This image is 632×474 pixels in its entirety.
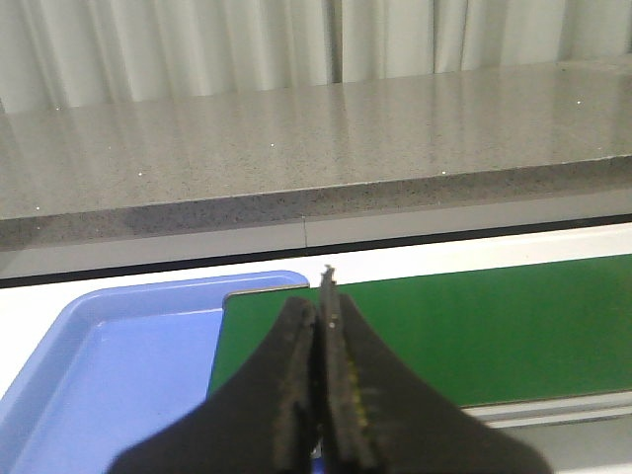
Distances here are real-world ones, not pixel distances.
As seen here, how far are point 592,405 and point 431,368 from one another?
0.335 ft

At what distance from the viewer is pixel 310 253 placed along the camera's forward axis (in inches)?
25.20

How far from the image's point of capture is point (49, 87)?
108.6cm

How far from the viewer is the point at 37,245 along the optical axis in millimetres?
603

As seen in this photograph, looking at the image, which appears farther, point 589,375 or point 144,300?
point 144,300

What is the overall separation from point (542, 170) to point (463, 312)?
0.928 ft

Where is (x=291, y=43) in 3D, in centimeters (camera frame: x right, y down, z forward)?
(-5.4, -37.5, 105.8)

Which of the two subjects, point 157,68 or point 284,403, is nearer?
point 284,403

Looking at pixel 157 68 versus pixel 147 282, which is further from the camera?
pixel 157 68

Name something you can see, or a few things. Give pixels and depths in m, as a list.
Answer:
- blue tray (118, 365): 0.471 m

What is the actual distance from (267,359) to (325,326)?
0.72 inches

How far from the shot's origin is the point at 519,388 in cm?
32.3

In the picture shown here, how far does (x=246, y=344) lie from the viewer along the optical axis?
15.01 inches

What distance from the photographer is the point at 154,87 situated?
1.082 meters

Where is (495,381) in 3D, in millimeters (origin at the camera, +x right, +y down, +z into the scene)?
(120, 110, 330)

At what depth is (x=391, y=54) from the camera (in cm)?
106.4

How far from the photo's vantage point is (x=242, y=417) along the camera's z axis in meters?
0.063

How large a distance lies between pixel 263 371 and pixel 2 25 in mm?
1217
